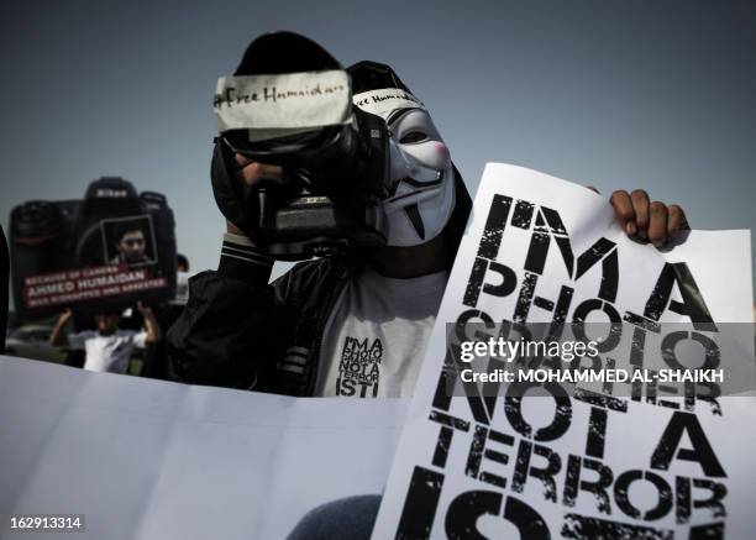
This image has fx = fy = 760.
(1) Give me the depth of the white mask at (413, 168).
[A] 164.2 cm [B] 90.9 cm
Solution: [B] 90.9 cm
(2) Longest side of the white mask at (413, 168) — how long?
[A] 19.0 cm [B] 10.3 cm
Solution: [A] 19.0 cm
